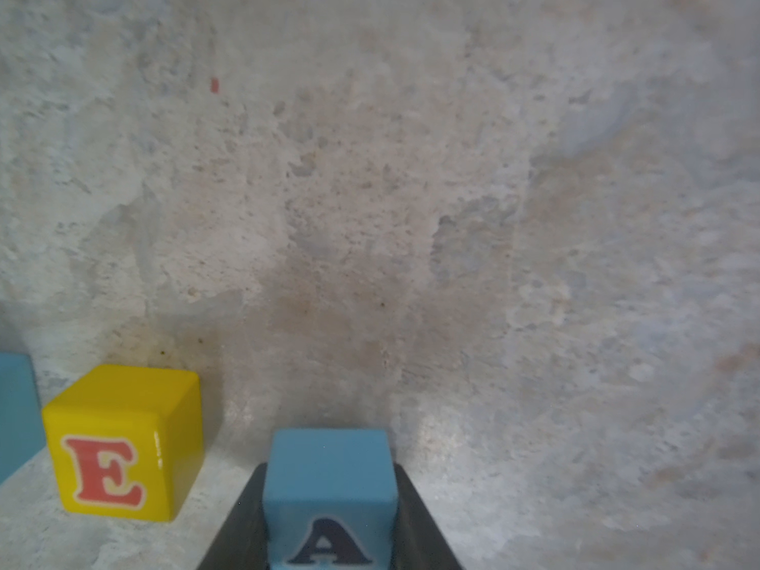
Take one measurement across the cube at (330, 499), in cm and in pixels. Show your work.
Physical size ~ 2.8 cm
Endpoints: (263, 499), (397, 499)
Apparent size = 397 - 263 = 134 px
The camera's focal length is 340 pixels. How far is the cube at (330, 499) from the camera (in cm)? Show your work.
Distance = focal length * physical size / apparent size = 340 * 2.8 / 134 = 7.1 cm
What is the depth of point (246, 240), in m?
0.080
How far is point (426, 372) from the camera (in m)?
0.085
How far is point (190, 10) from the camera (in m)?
0.068
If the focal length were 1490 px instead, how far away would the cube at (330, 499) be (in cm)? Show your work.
Distance = focal length * physical size / apparent size = 1490 * 2.8 / 134 = 31.1 cm
